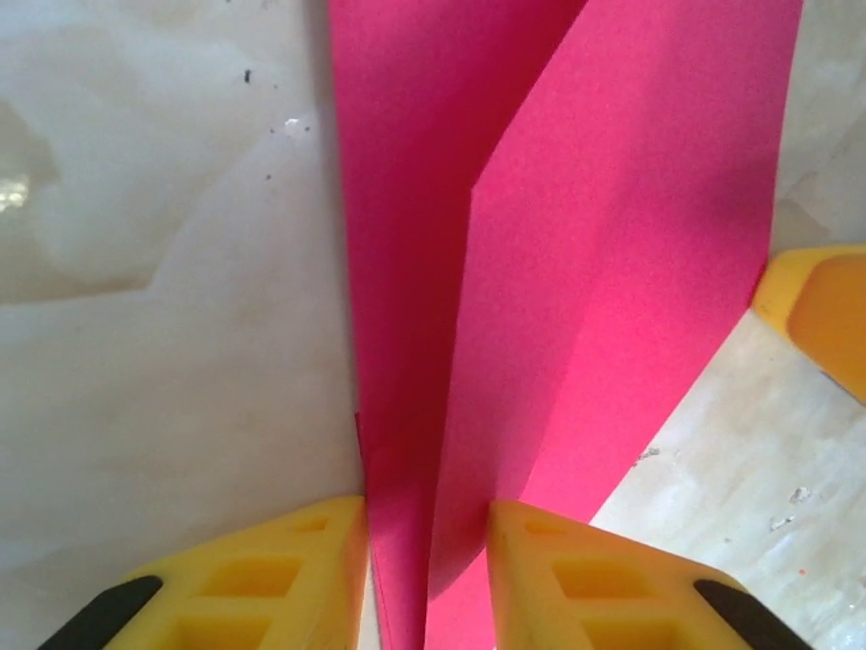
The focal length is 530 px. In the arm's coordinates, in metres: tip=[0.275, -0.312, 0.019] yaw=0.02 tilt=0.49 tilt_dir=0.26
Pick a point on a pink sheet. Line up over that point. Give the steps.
Pink sheet: at (560, 203)
Going straight down, the gripper lands at: (418, 510)
Error right in the image ~ 0.027 m
Error up in the image ~ 0.054 m
Image right, in the arm's axes = (cos(yaw), sin(yaw)) = (cos(0.02), sin(0.02)) = (1.000, 0.020)
Image up, in the arm's axes = (-sin(yaw), cos(yaw)) = (-0.020, 1.000)
Move = error right * image right + error up * image up = 0.027 * (1.000, 0.020) + 0.054 * (-0.020, 1.000) = (0.026, 0.055) m
Target = tip + move = (0.275, -0.312) + (0.026, 0.055) = (0.301, -0.257) m
Length of the move = sqrt(0.026**2 + 0.055**2) = 0.061 m
Lined up to begin with (within 0.02 m)? 0.061 >= 0.02, so no
